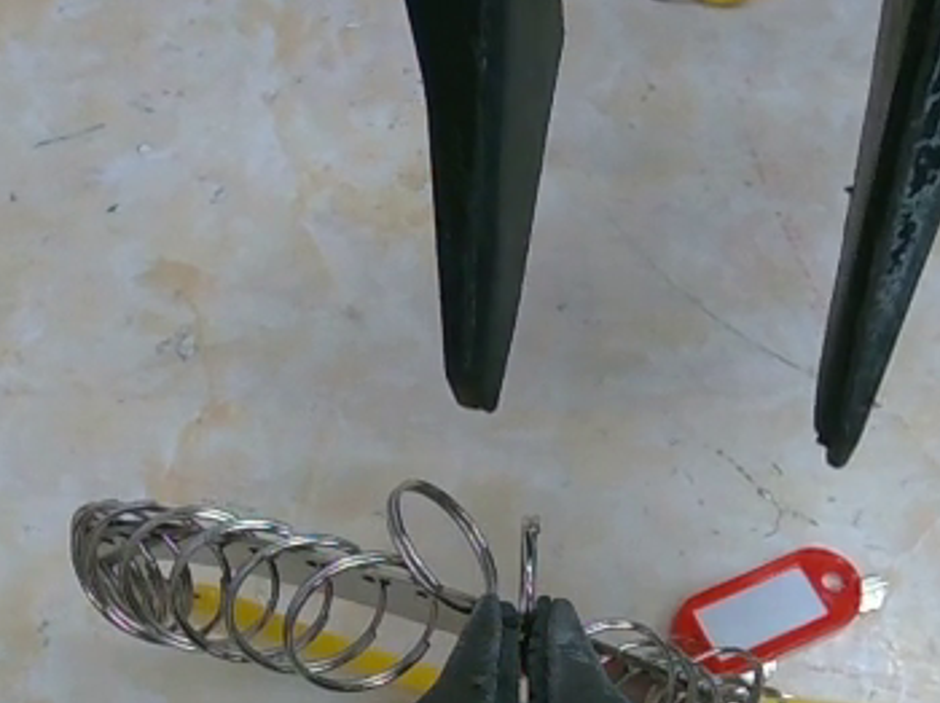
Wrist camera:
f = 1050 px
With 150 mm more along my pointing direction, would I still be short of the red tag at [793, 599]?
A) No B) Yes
A
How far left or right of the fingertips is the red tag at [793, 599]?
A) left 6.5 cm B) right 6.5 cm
B
